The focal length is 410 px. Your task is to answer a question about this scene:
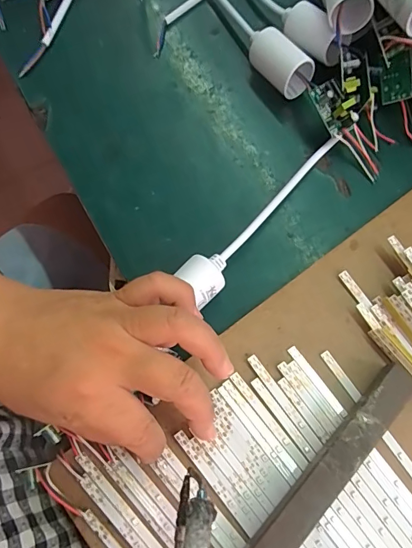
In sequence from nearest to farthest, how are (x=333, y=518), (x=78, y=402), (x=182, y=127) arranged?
(x=78, y=402) → (x=333, y=518) → (x=182, y=127)

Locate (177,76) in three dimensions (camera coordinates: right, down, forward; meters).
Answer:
(-0.021, -0.150, 0.334)

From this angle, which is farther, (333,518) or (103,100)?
(103,100)

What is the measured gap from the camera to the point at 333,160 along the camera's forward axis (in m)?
0.30

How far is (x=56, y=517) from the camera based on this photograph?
25.6cm

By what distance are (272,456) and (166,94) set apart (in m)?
0.27

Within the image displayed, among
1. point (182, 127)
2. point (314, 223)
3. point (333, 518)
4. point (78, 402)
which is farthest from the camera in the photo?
point (182, 127)

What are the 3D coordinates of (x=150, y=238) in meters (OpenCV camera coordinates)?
(-0.038, -0.023, 0.291)

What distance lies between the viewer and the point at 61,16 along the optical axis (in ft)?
1.19

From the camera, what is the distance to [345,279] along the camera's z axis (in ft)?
0.87

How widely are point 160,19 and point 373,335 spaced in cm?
29.5

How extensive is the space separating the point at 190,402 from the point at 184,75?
0.25 meters

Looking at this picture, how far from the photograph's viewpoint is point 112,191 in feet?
0.99

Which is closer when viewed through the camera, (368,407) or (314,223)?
(368,407)

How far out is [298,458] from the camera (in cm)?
23.0

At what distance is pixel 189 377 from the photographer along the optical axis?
0.20 metres

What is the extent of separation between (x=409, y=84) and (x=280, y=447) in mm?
265

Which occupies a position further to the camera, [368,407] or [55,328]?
[368,407]

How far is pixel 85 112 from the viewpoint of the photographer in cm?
32.6

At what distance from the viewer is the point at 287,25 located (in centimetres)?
31.9

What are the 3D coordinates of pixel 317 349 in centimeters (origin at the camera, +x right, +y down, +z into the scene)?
(7.2, 4.9, 25.2)

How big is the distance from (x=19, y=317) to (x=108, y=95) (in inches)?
7.85

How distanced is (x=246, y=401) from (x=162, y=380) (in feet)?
0.24
